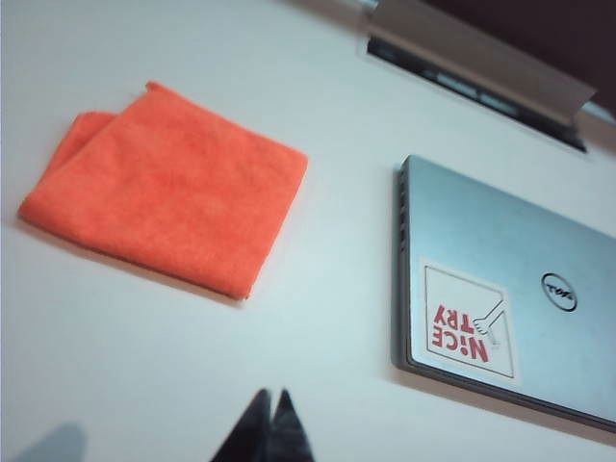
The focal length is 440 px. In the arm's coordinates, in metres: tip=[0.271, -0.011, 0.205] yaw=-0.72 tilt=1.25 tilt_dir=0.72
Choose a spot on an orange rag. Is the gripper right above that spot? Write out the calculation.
Orange rag: pixel (161, 185)
Where the gripper would land: below the image
Error right in the image ≈ -0.055 m
Error up in the image ≈ 0.202 m
Image right, in the arm's axes = (cos(yaw), sin(yaw)) = (cos(-0.72), sin(-0.72)) = (0.752, -0.659)
Image up, in the arm's axes = (-sin(yaw), cos(yaw)) = (0.659, 0.752)
Move = error right × image right + error up × image up = -0.055 × (0.752, -0.659) + 0.202 × (0.659, 0.752) = (0.092, 0.188) m
Goal = tip + move = (0.271, -0.011) + (0.092, 0.188) = (0.363, 0.177) m
Distance to move = √(0.092² + 0.188²) = 0.209 m
Lined up (within 0.02 m)? 0.209 ≥ 0.02, so no
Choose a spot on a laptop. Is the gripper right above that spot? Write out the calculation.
Laptop: pixel (505, 317)
Where the gripper would land: below the image
Error right in the image ≈ 0.238 m
Error up in the image ≈ 0.158 m
Image right, in the arm's axes = (cos(yaw), sin(yaw)) = (cos(-0.72), sin(-0.72)) = (0.752, -0.659)
Image up, in the arm's axes = (-sin(yaw), cos(yaw)) = (0.659, 0.752)
Move = error right × image right + error up × image up = 0.238 × (0.752, -0.659) + 0.158 × (0.659, 0.752) = (0.283, -0.038) m
Goal = tip + move = (0.271, -0.011) + (0.283, -0.038) = (0.554, -0.049) m
Distance to move = √(0.283² + (-0.038)²) = 0.286 m
Lined up (within 0.02 m)? 0.286 ≥ 0.02, so no
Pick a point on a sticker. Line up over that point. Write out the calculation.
Sticker: pixel (469, 329)
Where the gripper would land: below the image
Error right in the image ≈ 0.198 m
Error up in the image ≈ 0.138 m
Image right, in the arm's axes = (cos(yaw), sin(yaw)) = (cos(-0.72), sin(-0.72)) = (0.752, -0.659)
Image up, in the arm's axes = (-sin(yaw), cos(yaw)) = (0.659, 0.752)
Move = error right × image right + error up × image up = 0.198 × (0.752, -0.659) + 0.138 × (0.659, 0.752) = (0.240, -0.027) m
Goal = tip + move = (0.271, -0.011) + (0.240, -0.027) = (0.511, -0.038) m
Distance to move = √(0.240² + (-0.027)²) = 0.242 m
Lined up before the move (within 0.02 m)? 0.242 ≥ 0.02, so no
